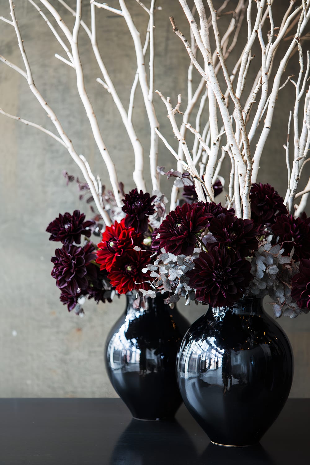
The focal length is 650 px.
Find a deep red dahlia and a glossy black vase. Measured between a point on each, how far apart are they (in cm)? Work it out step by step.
Deep red dahlia: pixel (219, 277), depth: about 115.7 cm
Glossy black vase: pixel (235, 373), depth: about 119.3 cm
Gap in the image plane: about 18.1 cm
Depth gap = 119.3 - 115.7 = 3.6 cm
Total distance = sqrt(gap in the image plane^2 + depth gap^2) = sqrt(18.1^2 + 3.6^2) = 18.5 cm
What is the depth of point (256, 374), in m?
1.20
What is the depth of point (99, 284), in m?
1.44
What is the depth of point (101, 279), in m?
1.44
